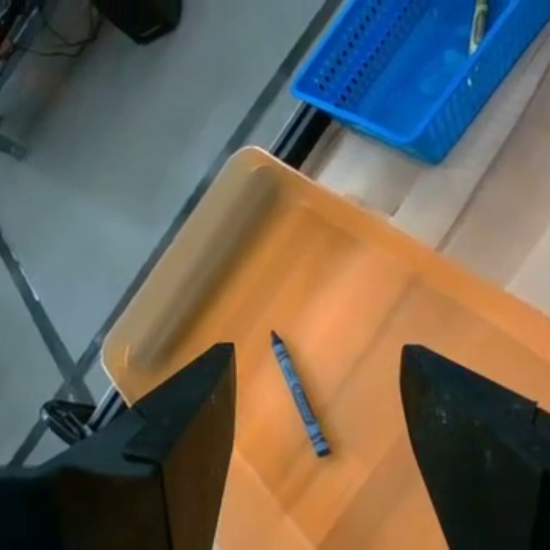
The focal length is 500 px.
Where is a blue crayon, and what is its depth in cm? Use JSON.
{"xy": [298, 393], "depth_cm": 31.8}
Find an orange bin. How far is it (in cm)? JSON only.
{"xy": [362, 336], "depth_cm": 31.4}
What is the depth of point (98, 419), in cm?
38.4
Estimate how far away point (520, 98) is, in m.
0.31
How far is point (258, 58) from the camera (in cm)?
178.8
